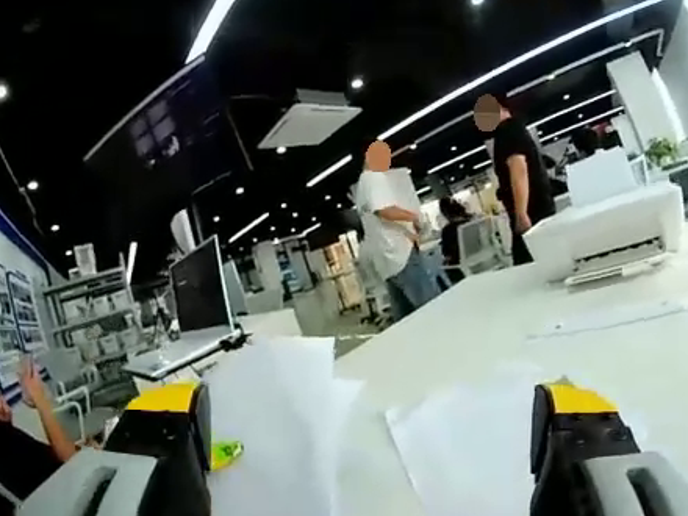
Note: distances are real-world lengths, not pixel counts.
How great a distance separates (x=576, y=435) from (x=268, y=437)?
0.907 ft

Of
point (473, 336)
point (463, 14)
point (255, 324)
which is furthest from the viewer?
point (463, 14)

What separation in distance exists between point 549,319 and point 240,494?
1.848 ft

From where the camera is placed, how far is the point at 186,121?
2.399 feet

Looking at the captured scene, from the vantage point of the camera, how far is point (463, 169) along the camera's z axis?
206.28 inches

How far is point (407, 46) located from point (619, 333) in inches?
135.23

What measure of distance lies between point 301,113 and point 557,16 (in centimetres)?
320.1

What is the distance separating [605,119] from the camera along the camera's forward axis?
400.9 cm

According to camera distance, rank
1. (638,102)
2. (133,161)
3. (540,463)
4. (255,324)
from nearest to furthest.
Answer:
1. (540,463)
2. (133,161)
3. (255,324)
4. (638,102)

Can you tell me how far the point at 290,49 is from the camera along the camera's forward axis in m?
2.501

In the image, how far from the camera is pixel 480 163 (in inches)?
198.57

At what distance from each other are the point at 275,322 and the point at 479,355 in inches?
69.20

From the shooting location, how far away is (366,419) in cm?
44.0

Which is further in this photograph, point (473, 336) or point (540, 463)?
point (473, 336)

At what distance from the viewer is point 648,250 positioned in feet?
1.631

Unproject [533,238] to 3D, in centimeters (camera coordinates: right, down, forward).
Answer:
(45.5, -4.3, 69.8)

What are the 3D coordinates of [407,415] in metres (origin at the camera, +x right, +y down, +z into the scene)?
(0.084, 0.219, 0.415)

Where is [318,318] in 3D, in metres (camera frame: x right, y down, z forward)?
(-0.422, 0.974, 5.265)

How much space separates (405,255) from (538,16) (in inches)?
125.11

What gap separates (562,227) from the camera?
0.642 m

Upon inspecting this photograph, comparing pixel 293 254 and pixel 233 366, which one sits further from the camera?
pixel 293 254

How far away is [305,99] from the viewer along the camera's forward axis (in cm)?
299.6

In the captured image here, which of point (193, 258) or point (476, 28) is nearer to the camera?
point (193, 258)
